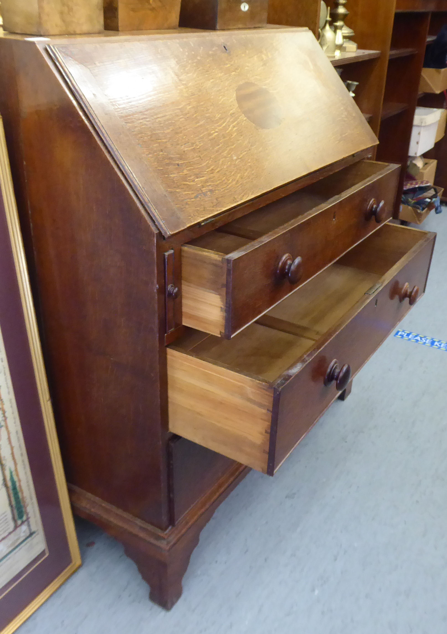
<question>Tell me the distance between the open drawer located at (x=295, y=353) and the white plastic crate located at (x=424, y=130). (in feet) A rough figure will do.</question>
<answer>7ft</answer>
<question>Tell me the distance between the cardboard box located at (x=416, y=213) and the spot at (x=260, y=259). (in feet) A rough figure will do.</question>
<answer>7ft</answer>
<question>Tell me the distance between the spot at (x=261, y=188) and the spot at (x=392, y=541). (in feet) A rough figure will do.</question>
<answer>3ft</answer>
<question>For this image, determine the depth of the white plastic crate. (in feet) A rough figure will do.</question>
<answer>13ft</answer>
<question>10ft — is the open drawer located at (x=295, y=353) closer than that to the camera?</question>
<answer>Yes</answer>
<question>I'm trying to tell which is farther from the camera, the cardboard box located at (x=416, y=213) or the spot at (x=38, y=254).</question>
<answer>The cardboard box located at (x=416, y=213)</answer>
<question>Given the spot at (x=261, y=188) and the spot at (x=392, y=541), return the one closer to the camera.</question>
<answer>The spot at (x=261, y=188)</answer>
